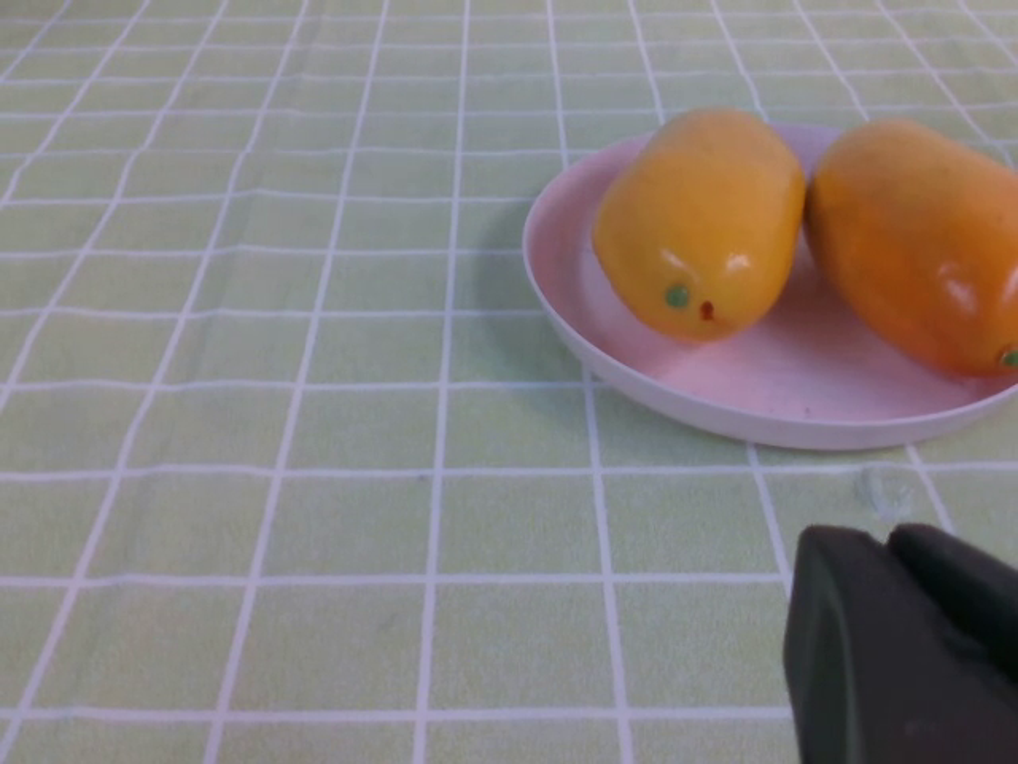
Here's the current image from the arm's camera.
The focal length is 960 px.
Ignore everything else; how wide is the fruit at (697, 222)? 0.064 meters
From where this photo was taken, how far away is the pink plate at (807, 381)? 0.319 meters
